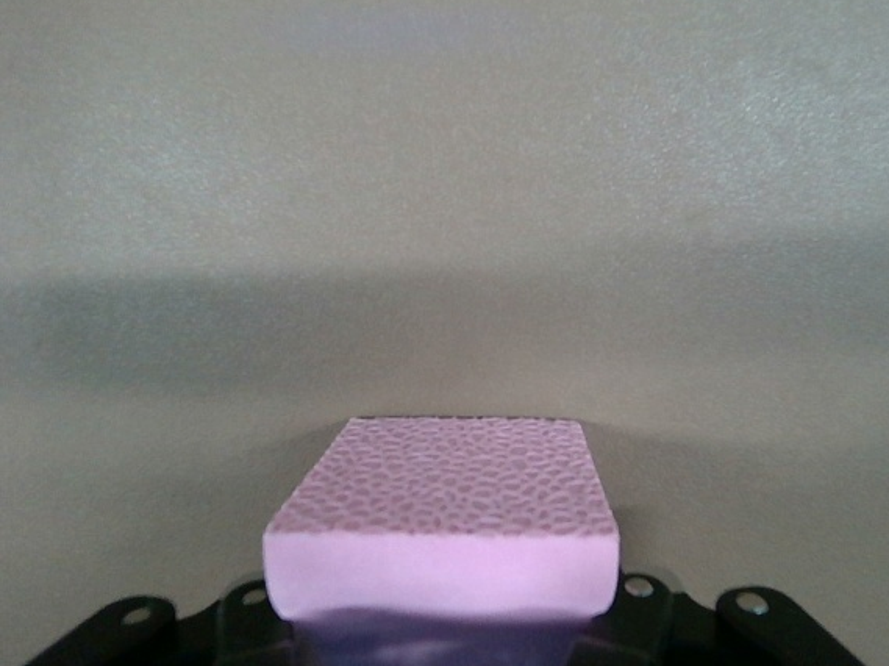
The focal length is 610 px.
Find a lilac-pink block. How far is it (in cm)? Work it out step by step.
Pixel: (446, 518)
Edge pixels: (272, 519), (613, 519)
Apparent size = 613 - 272 = 341 px
Actual size ≈ 5.9 cm
Depth = focal length × actual size / apparent size = 610 × 5.9 / 341 = 10.6 cm
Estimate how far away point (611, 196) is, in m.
0.152
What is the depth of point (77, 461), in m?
0.160
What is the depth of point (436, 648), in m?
0.104
